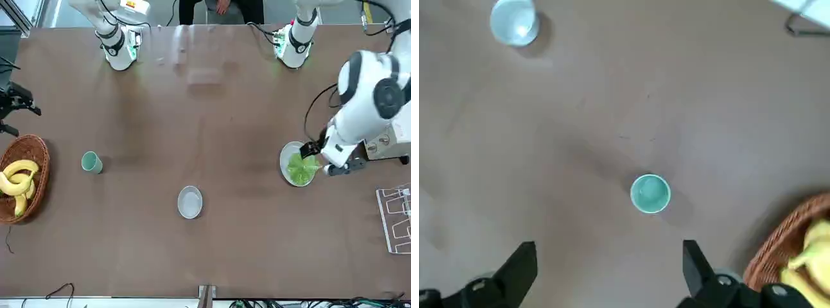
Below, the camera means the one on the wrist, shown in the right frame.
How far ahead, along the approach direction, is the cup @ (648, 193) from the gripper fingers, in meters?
0.40 m along the approach axis.
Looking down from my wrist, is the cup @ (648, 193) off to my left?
No.
